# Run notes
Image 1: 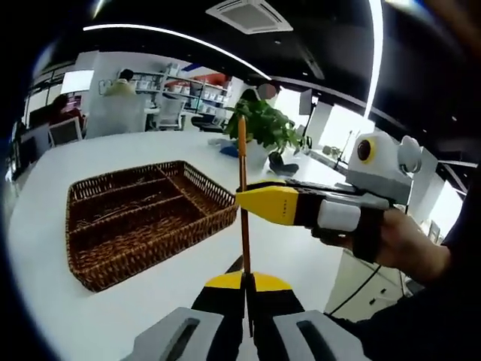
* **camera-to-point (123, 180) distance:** 296 millimetres
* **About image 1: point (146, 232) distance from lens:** 234 millimetres
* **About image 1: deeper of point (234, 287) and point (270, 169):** point (270, 169)
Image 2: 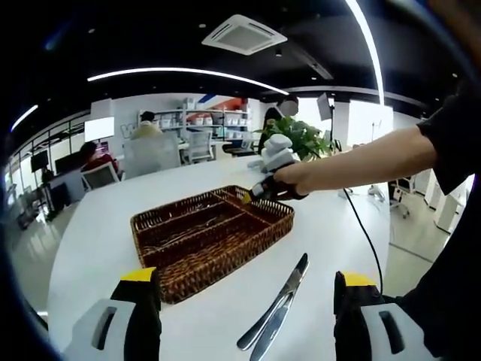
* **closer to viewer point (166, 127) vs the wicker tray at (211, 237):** the wicker tray at (211, 237)
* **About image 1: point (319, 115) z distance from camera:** 4089 millimetres
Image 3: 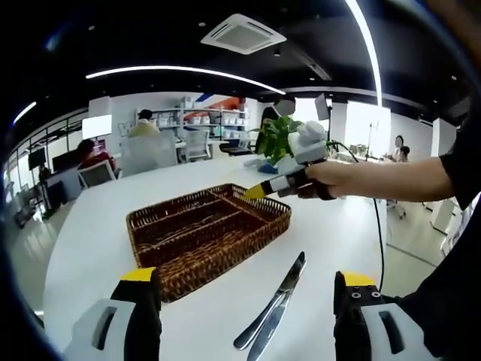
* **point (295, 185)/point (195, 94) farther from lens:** point (195, 94)
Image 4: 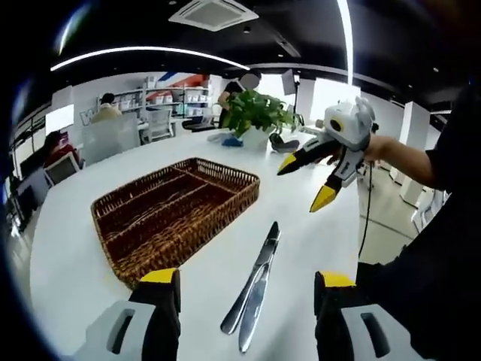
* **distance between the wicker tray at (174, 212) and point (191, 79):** 5622 millimetres
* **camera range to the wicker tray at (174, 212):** 281 millimetres
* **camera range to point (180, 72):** 3575 millimetres
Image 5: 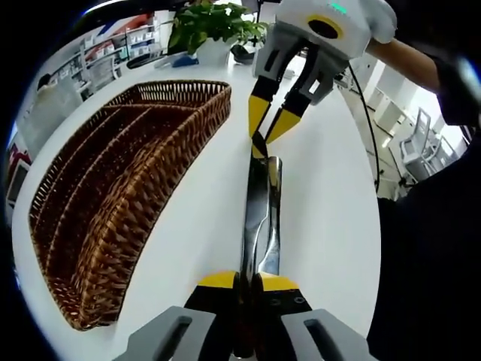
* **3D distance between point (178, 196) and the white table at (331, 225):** 160 millimetres
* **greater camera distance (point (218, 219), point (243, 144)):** point (243, 144)
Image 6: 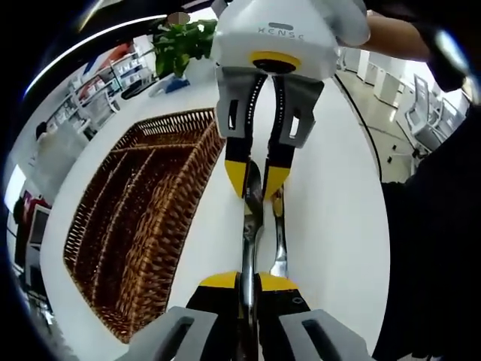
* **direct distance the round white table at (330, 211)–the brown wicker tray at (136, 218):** 256 millimetres
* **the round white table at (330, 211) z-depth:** 170 millimetres
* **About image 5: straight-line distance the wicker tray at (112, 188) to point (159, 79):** 467 millimetres
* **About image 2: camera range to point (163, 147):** 1074 millimetres
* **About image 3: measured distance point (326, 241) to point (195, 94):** 5297 millimetres
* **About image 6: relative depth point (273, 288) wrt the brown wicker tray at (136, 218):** -98 millimetres
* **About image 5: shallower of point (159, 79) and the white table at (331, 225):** the white table at (331, 225)
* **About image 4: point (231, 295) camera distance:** 177 millimetres
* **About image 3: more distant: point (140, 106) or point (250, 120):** point (250, 120)
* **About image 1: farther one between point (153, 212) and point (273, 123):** point (273, 123)
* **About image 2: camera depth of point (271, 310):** 187 millimetres
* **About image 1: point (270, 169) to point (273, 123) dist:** 244 millimetres
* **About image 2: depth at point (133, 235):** 256 millimetres
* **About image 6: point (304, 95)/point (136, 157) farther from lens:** point (136, 157)
